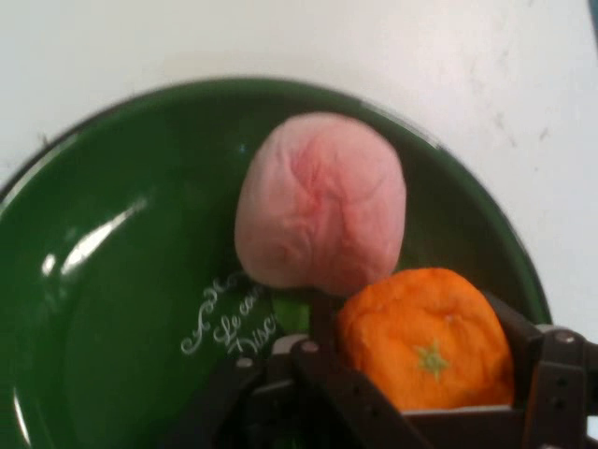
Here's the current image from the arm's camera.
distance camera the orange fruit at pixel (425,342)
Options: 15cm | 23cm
15cm

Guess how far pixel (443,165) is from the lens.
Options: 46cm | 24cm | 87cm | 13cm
24cm

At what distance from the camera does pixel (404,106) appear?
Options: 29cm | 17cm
29cm

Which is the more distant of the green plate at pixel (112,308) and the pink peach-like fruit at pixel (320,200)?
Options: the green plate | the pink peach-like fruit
the green plate

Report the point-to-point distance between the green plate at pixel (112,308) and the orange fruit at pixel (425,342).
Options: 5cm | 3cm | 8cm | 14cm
14cm

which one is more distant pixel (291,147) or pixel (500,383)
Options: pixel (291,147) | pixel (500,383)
pixel (291,147)

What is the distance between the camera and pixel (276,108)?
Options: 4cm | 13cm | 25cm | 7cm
25cm

